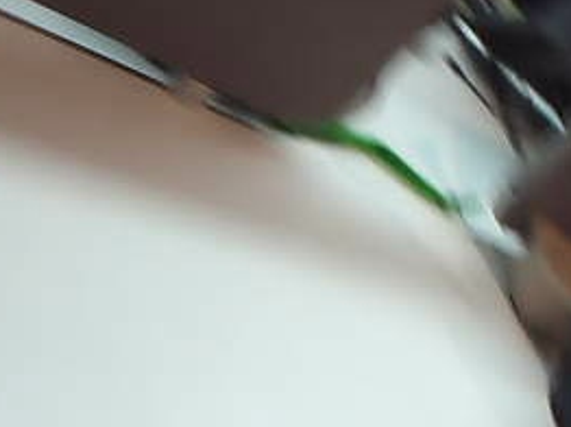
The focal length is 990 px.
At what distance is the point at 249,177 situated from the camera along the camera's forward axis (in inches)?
24.52

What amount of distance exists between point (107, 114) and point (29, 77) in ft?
0.15

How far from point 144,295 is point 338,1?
0.22m

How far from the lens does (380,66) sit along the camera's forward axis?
2.116ft

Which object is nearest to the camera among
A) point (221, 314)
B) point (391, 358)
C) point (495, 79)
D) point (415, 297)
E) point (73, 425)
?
point (73, 425)

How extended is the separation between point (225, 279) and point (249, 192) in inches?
3.60

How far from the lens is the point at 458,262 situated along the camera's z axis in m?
0.78

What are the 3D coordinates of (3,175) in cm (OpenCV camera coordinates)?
(-12.3, -1.6, 46.8)

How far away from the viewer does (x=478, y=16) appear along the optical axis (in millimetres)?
1239

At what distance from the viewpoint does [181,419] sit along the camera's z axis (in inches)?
17.31

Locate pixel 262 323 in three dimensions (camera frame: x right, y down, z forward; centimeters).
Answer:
(-1.2, 5.8, 53.0)

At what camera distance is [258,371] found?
1.643ft

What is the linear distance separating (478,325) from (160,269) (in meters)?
0.31

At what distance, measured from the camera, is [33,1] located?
1.772 ft

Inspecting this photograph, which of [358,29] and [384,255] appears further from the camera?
[384,255]

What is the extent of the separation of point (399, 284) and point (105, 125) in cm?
23.1

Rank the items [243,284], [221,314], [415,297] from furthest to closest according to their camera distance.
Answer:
[415,297], [243,284], [221,314]

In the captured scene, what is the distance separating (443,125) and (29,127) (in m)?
0.53

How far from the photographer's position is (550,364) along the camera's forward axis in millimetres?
775

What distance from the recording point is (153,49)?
0.58 m

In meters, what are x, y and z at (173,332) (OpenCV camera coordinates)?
(-0.052, 0.056, 0.474)

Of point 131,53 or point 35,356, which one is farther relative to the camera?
point 131,53

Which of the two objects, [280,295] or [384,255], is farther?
[384,255]
